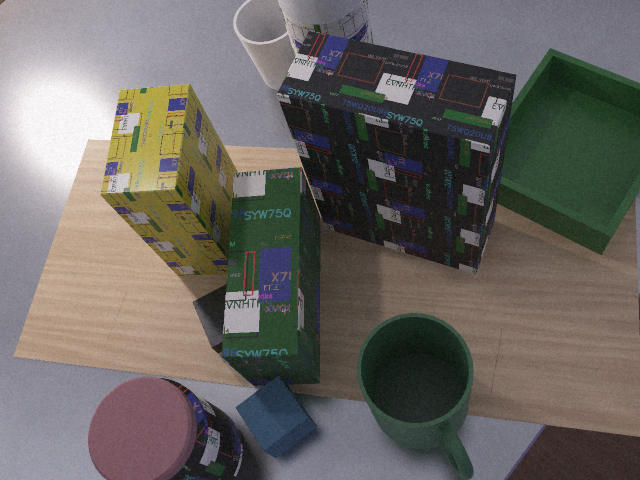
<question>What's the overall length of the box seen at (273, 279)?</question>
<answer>17.6cm</answer>
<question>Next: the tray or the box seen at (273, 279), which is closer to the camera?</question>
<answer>the box</answer>
